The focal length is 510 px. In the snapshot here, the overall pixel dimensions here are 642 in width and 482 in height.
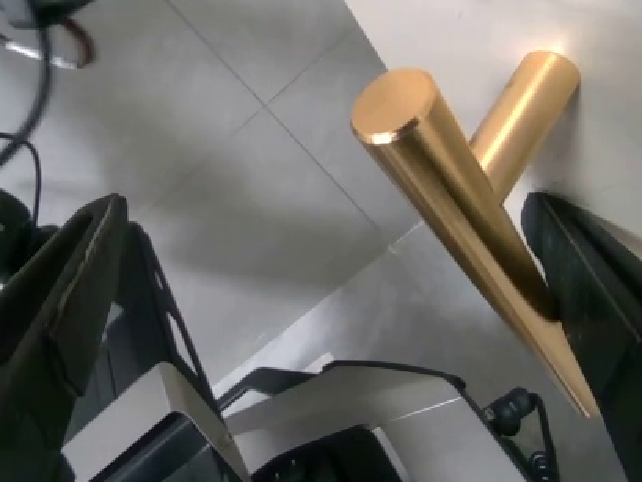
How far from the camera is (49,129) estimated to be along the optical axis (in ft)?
1.89

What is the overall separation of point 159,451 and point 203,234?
1.395 ft

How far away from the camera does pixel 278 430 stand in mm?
547

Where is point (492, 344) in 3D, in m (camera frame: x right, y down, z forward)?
(0.244, 0.148, 0.753)

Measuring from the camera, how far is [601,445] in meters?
0.64

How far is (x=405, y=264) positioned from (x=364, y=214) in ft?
0.39

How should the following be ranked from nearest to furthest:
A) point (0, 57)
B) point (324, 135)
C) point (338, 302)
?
1. point (0, 57)
2. point (324, 135)
3. point (338, 302)

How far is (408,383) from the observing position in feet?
1.79

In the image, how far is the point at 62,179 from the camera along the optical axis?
0.62 m

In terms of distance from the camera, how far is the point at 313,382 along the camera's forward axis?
23.31 inches

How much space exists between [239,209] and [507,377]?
444 mm

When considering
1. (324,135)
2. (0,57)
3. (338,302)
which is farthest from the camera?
(338,302)

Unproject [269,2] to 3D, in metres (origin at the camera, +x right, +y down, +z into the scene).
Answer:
(-0.057, -0.262, 0.549)

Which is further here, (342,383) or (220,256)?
(220,256)

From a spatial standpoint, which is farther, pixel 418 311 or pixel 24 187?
pixel 418 311

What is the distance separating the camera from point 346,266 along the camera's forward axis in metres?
0.92

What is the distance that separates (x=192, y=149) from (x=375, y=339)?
1.426 ft

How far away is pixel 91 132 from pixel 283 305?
0.47 metres

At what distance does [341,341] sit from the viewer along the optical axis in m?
0.90

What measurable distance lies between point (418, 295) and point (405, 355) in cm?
9.8

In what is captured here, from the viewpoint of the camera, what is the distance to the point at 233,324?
93.9cm

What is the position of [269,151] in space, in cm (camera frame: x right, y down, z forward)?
(-7.1, -12.2, 69.4)

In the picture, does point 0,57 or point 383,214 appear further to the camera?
point 383,214
